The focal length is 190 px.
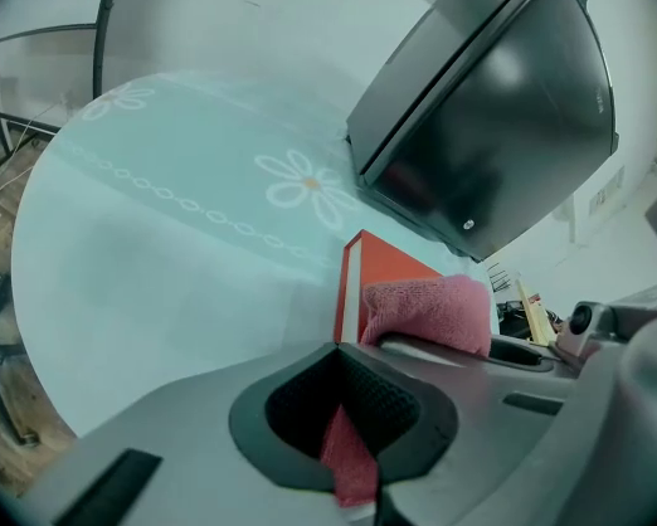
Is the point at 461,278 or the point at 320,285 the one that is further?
the point at 320,285

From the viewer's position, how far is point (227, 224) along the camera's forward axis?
149mm

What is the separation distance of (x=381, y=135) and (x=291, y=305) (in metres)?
0.257

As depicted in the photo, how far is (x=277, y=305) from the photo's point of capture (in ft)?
0.451

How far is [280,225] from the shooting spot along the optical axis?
177mm

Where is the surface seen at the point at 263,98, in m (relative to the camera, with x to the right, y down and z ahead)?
(-0.149, -0.361, 0.324)

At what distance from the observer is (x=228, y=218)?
0.152 metres

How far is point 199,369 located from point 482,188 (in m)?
0.384

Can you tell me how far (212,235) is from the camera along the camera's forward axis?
137 millimetres

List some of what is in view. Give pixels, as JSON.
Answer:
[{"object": "cloth", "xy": [346, 466]}]

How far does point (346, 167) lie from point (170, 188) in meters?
0.278

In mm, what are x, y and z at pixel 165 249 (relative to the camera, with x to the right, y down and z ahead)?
(-117, -7, 113)

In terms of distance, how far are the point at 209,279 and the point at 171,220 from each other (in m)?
0.060

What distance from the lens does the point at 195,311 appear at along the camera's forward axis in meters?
0.107

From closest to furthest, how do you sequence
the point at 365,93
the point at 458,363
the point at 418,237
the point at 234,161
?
the point at 458,363
the point at 234,161
the point at 418,237
the point at 365,93

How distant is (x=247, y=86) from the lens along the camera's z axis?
0.328m

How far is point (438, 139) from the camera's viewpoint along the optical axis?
0.606 feet
